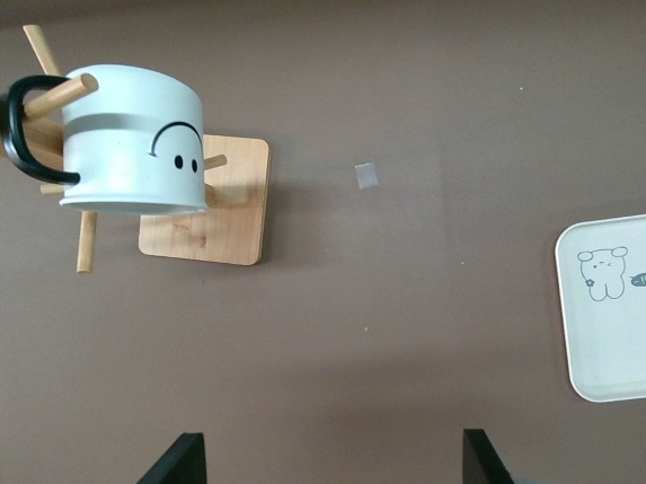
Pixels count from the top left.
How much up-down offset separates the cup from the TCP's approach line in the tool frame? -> 138 mm up
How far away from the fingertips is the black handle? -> 230 mm
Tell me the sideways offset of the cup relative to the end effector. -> 127 mm left
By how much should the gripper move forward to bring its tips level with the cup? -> 105 mm
